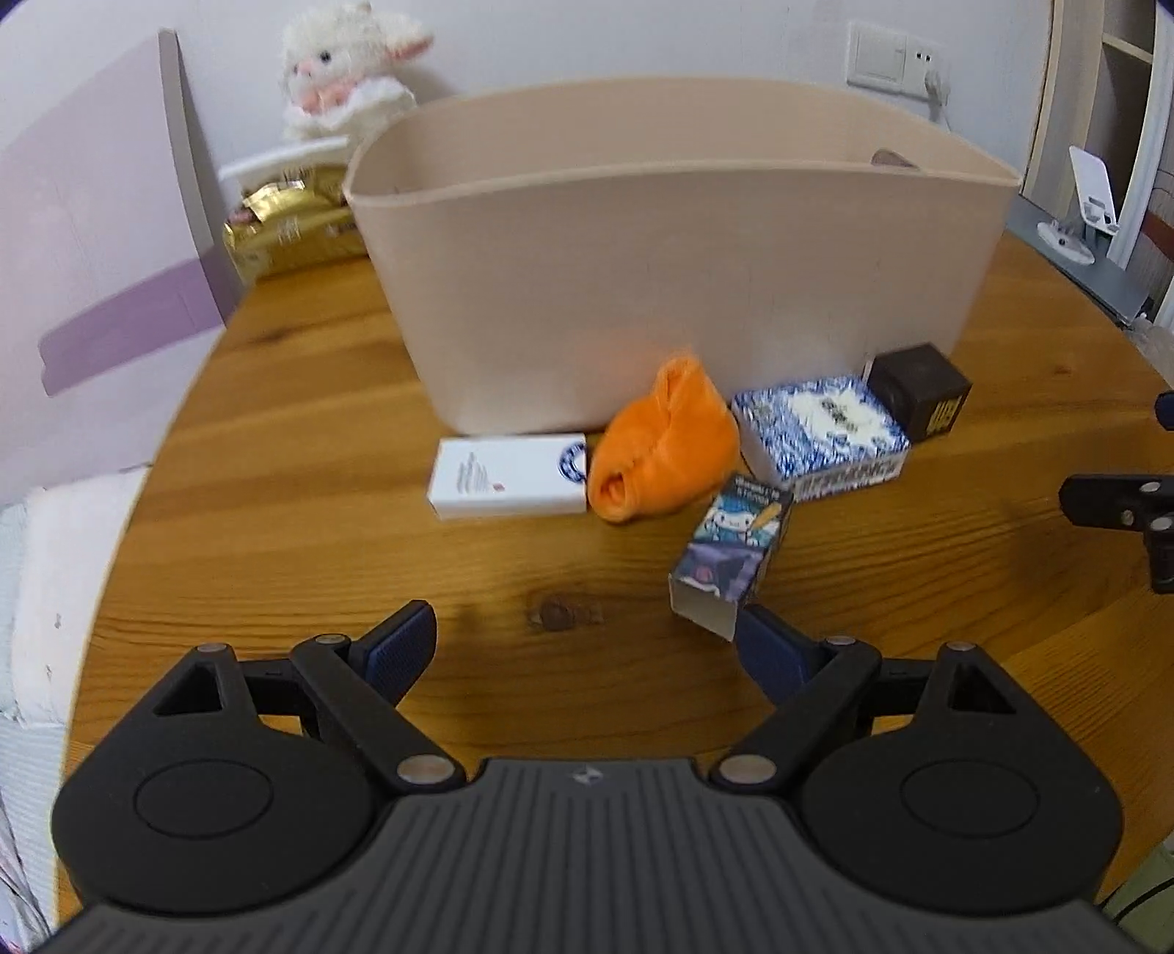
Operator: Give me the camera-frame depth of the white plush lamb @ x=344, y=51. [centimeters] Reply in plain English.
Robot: The depth of the white plush lamb @ x=344, y=51 is 33.3 cm.
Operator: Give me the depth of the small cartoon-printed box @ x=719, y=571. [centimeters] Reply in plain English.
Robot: The depth of the small cartoon-printed box @ x=719, y=571 is 15.9 cm.
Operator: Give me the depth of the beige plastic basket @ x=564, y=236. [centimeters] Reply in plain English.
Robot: The depth of the beige plastic basket @ x=564, y=236 is 14.6 cm.
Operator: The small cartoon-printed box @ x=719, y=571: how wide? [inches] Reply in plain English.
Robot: The true width of the small cartoon-printed box @ x=719, y=571 is 1.0 in.
